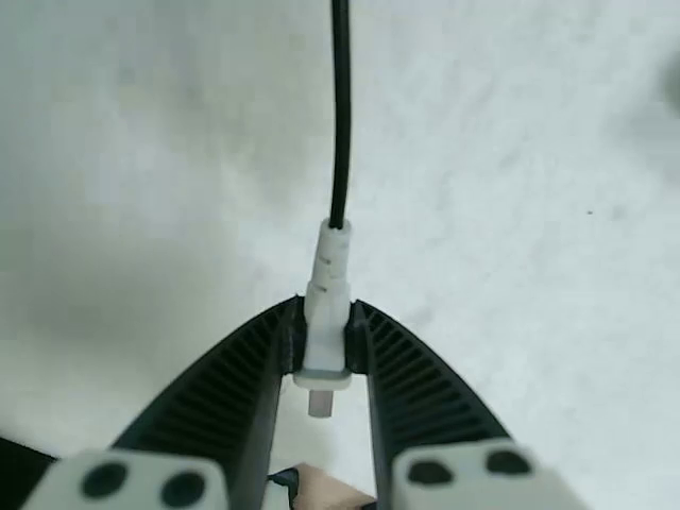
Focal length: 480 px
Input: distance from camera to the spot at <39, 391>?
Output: 7.9 in
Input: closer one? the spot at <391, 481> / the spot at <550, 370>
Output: the spot at <391, 481>
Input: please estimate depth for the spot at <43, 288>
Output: 7.1 in
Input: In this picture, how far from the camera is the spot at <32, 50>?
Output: 5.7 in
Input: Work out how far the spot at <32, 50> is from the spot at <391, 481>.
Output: 6.1 in
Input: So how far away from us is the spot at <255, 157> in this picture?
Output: 6.2 in
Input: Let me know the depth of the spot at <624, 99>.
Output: 5.8 in
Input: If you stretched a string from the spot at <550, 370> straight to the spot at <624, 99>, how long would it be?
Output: 4.1 in
